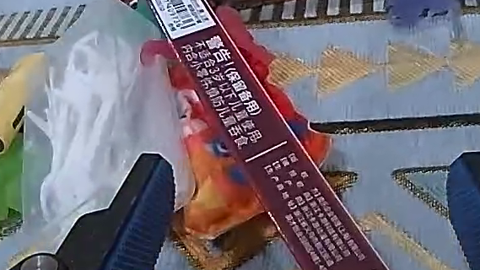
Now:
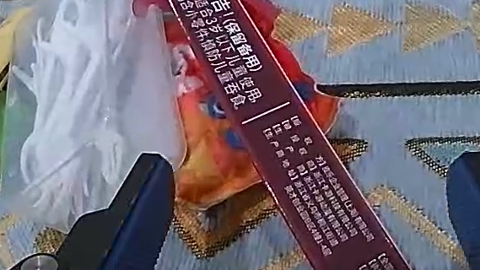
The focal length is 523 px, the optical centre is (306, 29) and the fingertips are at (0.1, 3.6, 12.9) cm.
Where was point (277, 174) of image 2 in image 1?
[278, 204]
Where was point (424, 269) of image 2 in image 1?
out of view
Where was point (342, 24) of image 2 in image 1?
[330, 66]
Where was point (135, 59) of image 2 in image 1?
[143, 104]
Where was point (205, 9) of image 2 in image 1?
[208, 60]
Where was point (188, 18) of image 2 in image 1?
[193, 68]
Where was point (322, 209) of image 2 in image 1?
[319, 234]
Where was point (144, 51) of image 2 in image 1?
[152, 97]
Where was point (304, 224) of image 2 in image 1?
[303, 248]
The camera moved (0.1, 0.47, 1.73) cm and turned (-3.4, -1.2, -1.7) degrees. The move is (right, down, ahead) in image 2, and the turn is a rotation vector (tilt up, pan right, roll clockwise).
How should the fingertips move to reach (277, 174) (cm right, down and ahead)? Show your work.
Same point in image 1: (278, 204)
Lens distortion: small
With the camera's turn undone = (278, 204) rotated by (3.4, 1.2, 1.7) degrees = (285, 169)
Parallax in x = 285 - 277 = 8 px, too small to triangulate
Estimated depth ≈ 11.9 cm
Right of the camera = (x - centre x) * depth / focal length = (277 - 306) * 11.9 / 523 = -0.7 cm
Down from the camera = (y - centre y) * depth / focal length = (174 - 29) * 11.9 / 523 = 3.3 cm
Offset = (right, down, depth) - fingertips = (-0.7, 3.3, 11.9) - (0.1, 3.6, 12.9) = (-0.8, -0.3, -1.0) cm
Would closing now pinch that exact spot? yes
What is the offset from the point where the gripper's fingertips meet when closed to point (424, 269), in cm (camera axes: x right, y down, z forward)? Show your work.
Same point in image 1: out of view, so can't triangulate
Estimated depth ≈ 12.8 cm
Right of the camera ≈ 3.2 cm
Down from the camera ≈ 6.5 cm
Offset = (right, down, depth) - fingertips = (3.2, 6.5, 12.8) - (0.1, 3.6, 12.9) = (3.1, 2.9, -0.1) cm
Would closing now pinch that exact spot? no
